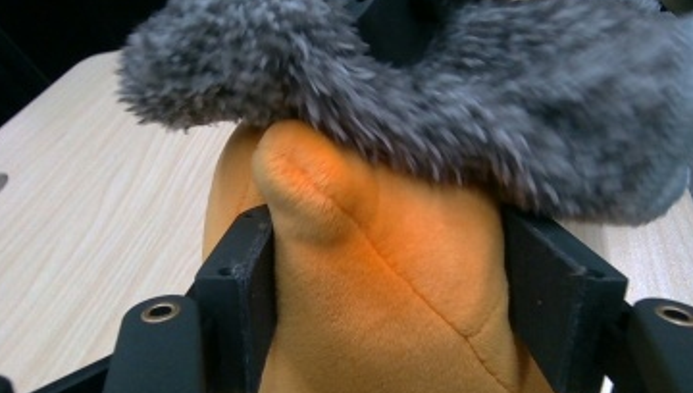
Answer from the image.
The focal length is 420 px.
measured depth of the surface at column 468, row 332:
7.7 centimetres
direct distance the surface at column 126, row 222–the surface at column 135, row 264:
4.6 centimetres
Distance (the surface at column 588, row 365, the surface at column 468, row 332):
2.0 centimetres
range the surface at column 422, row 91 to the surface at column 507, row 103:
1.7 centimetres
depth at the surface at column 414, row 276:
7.6 centimetres
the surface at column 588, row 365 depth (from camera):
6.7 centimetres
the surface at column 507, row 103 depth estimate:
8.5 centimetres
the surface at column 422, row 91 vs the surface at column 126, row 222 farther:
the surface at column 126, row 222
